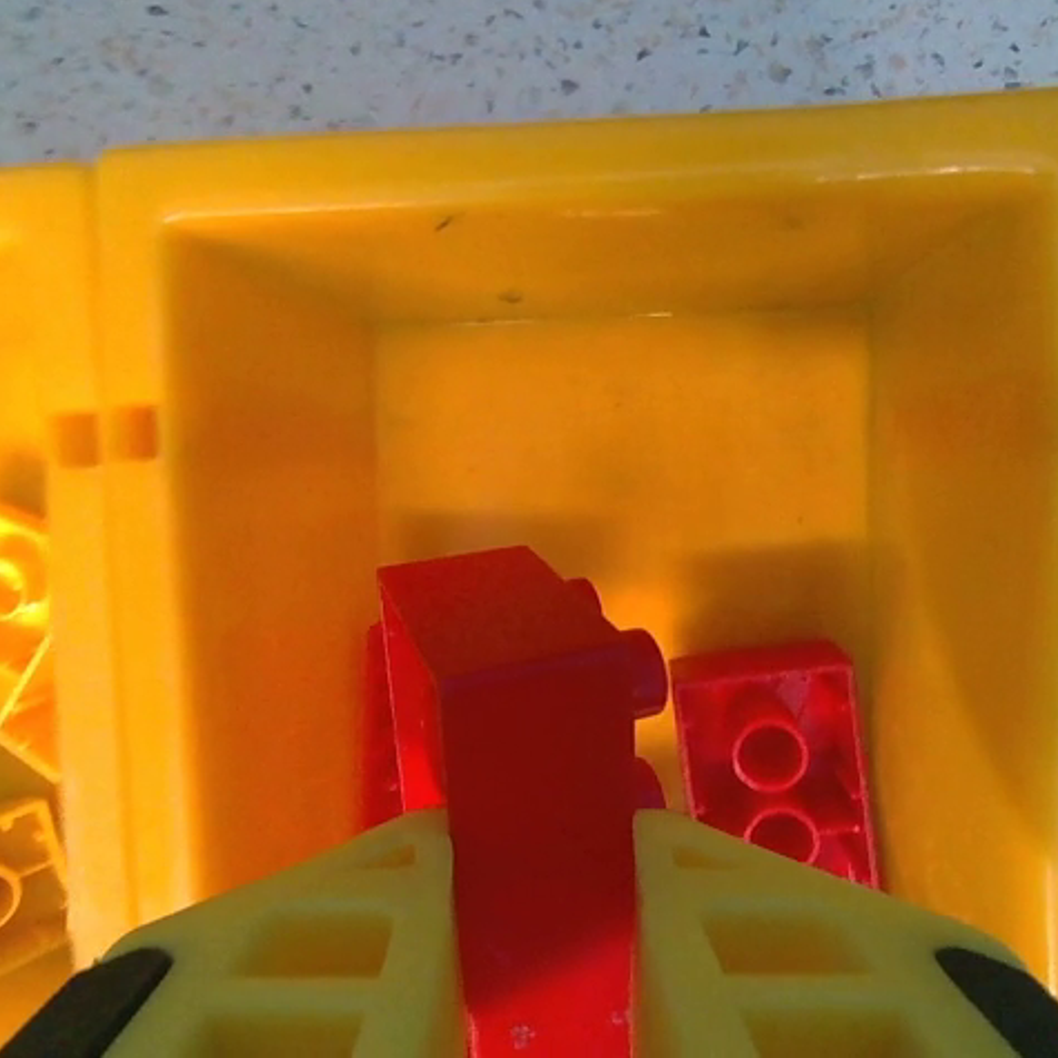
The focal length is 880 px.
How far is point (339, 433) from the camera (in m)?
0.159
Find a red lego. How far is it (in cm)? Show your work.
Location: (769, 736)
Endpoints: (683, 783), (862, 760)
Apparent size = √((862 - 683)² + (783 - 760)²) = 180 px
Actual size ≈ 3.2 cm
Distance from the camera = focal length · actual size / apparent size = 880 · 3.2 / 180 = 15.6 cm
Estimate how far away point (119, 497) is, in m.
0.109
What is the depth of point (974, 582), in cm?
12.0
